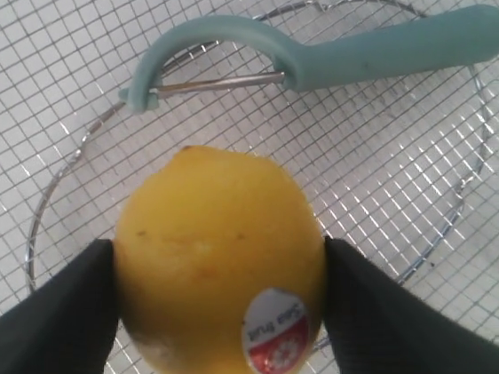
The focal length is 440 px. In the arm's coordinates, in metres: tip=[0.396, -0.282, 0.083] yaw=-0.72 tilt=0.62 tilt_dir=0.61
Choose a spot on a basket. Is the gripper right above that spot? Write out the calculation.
Basket: at (3, 93)
Where the gripper would land: (219, 270)
Error right in the image ~ -0.068 m
Error up in the image ~ 0.055 m
Image right, in the arm's axes = (cos(yaw), sin(yaw)) = (cos(-0.72), sin(-0.72)) = (0.752, -0.659)
Image up, in the arm's axes = (-sin(yaw), cos(yaw)) = (0.659, 0.752)
Move = error right * image right + error up * image up = -0.068 * (0.752, -0.659) + 0.055 * (0.659, 0.752) = (-0.015, 0.086) m
New position = tip + move = (0.396, -0.282) + (-0.015, 0.086) = (0.381, -0.196) m
Length of the move = sqrt((-0.015)**2 + 0.086**2) = 0.087 m
Lined up (within 0.02 m)? 0.087 >= 0.02, so no
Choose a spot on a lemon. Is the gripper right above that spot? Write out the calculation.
Lemon: at (219, 261)
Where the gripper would land: (219, 270)
Error right in the image ~ -0.005 m
Error up in the image ~ 0.002 m
Image right, in the arm's axes = (cos(yaw), sin(yaw)) = (cos(-0.72), sin(-0.72)) = (0.752, -0.659)
Image up, in the arm's axes = (-sin(yaw), cos(yaw)) = (0.659, 0.752)
Move = error right * image right + error up * image up = -0.005 * (0.752, -0.659) + 0.002 * (0.659, 0.752) = (-0.002, 0.005) m
New position = tip + move = (0.396, -0.282) + (-0.002, 0.005) = (0.394, -0.277) m
Length of the move = sqrt((-0.002)**2 + 0.005**2) = 0.005 m
Lined up (within 0.02 m)? 0.005 < 0.02, so yes
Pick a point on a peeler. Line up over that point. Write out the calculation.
Peeler: at (358, 54)
Where the gripper would land: (219, 270)
Error right in the image ~ 0.058 m
Error up in the image ~ 0.081 m
Image right, in the arm's axes = (cos(yaw), sin(yaw)) = (cos(-0.72), sin(-0.72)) = (0.752, -0.659)
Image up, in the arm's axes = (-sin(yaw), cos(yaw)) = (0.659, 0.752)
Move = error right * image right + error up * image up = 0.058 * (0.752, -0.659) + 0.081 * (0.659, 0.752) = (0.097, 0.023) m
New position = tip + move = (0.396, -0.282) + (0.097, 0.023) = (0.493, -0.259) m
Length of the move = sqrt(0.097**2 + 0.023**2) = 0.100 m
Lined up before moving (within 0.02 m)? 0.100 >= 0.02, so no
